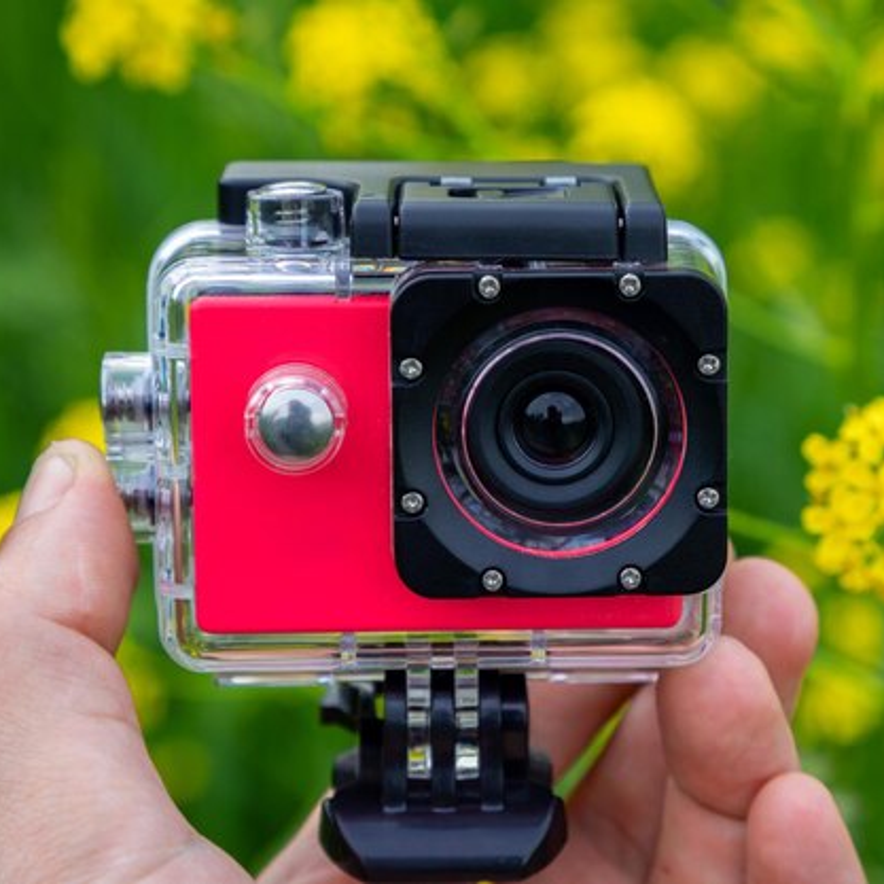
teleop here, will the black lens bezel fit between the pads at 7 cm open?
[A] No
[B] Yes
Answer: [B]
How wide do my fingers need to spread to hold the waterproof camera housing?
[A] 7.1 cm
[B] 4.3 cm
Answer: [A]
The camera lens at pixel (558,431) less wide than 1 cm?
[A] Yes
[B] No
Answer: [B]
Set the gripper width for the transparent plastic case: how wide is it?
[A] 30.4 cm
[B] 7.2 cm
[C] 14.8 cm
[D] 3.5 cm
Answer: [B]
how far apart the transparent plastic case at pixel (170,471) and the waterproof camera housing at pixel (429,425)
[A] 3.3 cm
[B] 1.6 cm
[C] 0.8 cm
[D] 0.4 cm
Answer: [A]
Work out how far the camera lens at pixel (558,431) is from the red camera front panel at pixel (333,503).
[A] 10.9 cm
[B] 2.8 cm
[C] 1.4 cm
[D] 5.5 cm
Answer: [B]
